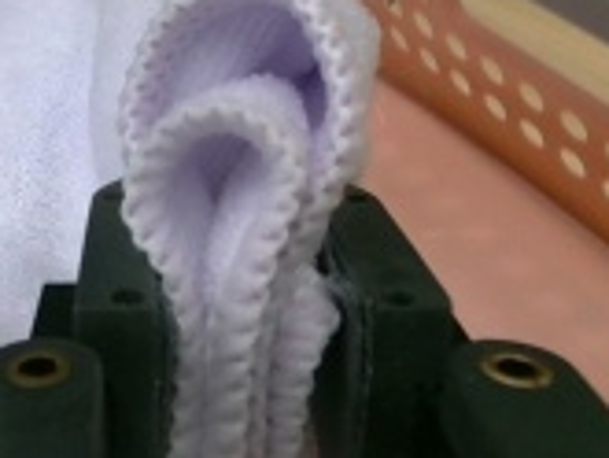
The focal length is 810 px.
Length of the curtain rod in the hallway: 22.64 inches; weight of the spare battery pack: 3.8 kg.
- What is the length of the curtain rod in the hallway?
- 22.64 inches
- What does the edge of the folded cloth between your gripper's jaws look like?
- It has a bumpy, scalloped line of stitching along it.
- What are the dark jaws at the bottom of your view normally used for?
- They are used for gripping and holding objects.
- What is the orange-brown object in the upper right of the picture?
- A basket or bin with holes
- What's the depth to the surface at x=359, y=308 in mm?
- about 81 mm
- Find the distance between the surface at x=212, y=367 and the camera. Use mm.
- about 85 mm
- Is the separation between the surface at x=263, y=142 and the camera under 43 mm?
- no
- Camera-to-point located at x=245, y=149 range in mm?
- about 90 mm
